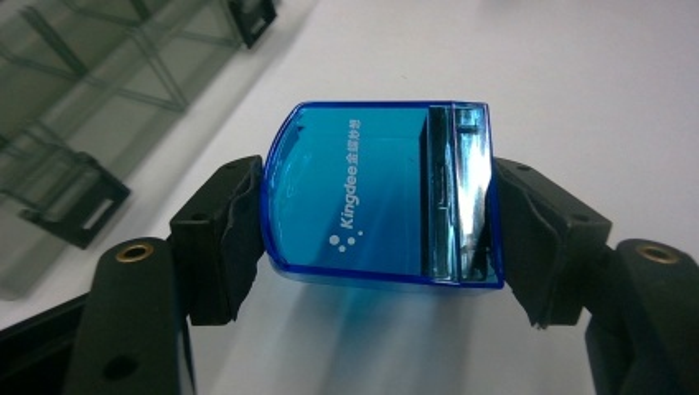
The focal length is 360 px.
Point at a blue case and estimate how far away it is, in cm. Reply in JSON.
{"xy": [379, 204], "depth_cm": 9.1}
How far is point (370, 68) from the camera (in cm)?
17.3
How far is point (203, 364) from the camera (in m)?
0.107
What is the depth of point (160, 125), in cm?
15.3
